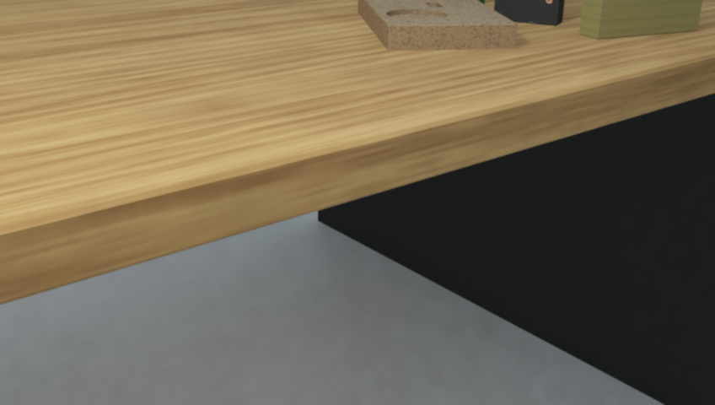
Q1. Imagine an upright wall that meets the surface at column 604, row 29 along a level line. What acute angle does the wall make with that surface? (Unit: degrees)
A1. 0

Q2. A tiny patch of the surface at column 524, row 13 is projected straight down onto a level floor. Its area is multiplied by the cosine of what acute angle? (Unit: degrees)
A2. 90

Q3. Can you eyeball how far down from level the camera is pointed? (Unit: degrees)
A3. 22

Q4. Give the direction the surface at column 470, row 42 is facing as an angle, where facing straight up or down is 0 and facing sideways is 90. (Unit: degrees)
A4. 90

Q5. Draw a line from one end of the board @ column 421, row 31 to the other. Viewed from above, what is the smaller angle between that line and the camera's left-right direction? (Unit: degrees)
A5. 82

